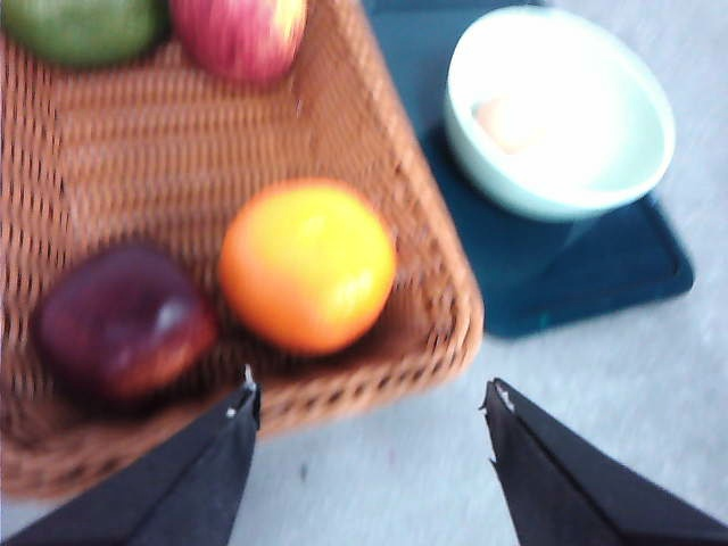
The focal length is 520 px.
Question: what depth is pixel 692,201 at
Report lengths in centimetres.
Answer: 37.8 centimetres

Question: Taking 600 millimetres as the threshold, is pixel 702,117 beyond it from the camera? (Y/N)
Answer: N

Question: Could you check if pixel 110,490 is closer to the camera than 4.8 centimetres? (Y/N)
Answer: N

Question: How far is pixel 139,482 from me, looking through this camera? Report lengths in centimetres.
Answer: 8.2 centimetres

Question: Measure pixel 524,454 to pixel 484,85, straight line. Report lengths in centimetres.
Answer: 29.2 centimetres

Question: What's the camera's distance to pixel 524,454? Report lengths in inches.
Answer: 3.9 inches

